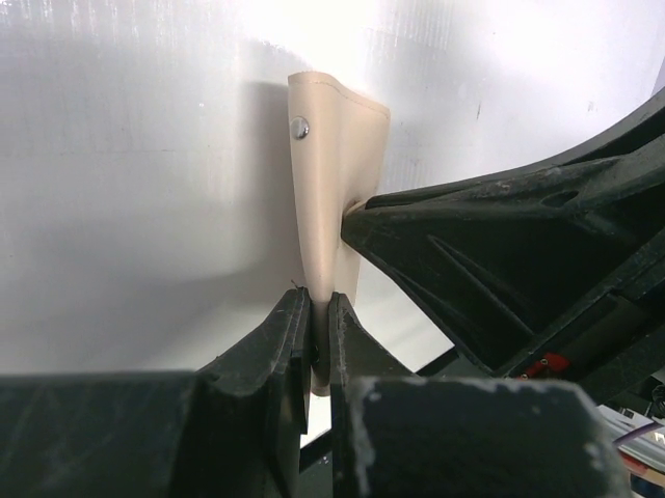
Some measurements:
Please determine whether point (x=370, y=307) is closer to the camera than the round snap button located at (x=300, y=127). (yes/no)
no
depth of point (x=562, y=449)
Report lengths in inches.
The depth is 1.2 inches.
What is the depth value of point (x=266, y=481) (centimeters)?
I'd say 6.2 centimeters.
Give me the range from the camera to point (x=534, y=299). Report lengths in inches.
4.9 inches from the camera.
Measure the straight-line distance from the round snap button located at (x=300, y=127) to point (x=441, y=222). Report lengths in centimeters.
Around 5.6 centimeters.
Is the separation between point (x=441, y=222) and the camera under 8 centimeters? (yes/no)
no
